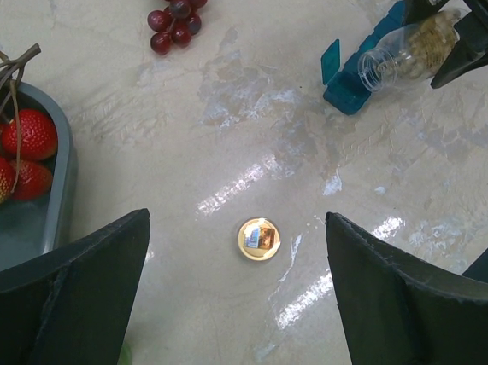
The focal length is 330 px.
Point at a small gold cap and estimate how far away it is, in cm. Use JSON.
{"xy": [258, 235], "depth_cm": 29.2}
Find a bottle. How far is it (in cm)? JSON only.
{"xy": [409, 55], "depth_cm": 26.9}
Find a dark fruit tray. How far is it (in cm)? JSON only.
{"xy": [19, 231], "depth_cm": 28.4}
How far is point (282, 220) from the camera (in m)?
0.31
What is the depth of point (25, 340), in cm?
6.6
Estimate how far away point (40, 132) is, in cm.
25.5
